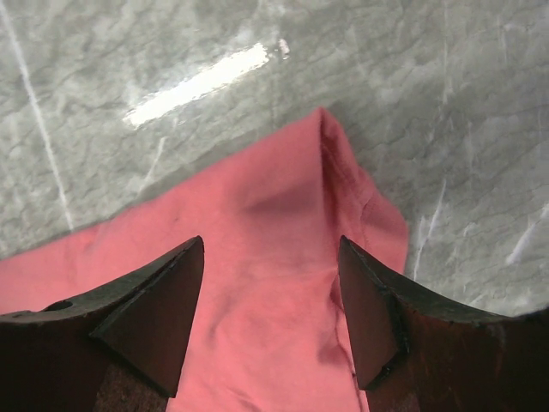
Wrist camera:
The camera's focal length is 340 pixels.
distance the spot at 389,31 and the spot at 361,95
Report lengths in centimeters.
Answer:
Best guess: 2.8 centimeters.
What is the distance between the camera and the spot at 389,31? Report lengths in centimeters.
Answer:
Somewhere near 14.3 centimeters.
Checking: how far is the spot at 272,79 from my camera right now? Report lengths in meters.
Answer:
Approximately 0.163 meters.
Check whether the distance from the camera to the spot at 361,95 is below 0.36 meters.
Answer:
Yes.
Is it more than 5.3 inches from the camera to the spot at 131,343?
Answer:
No.
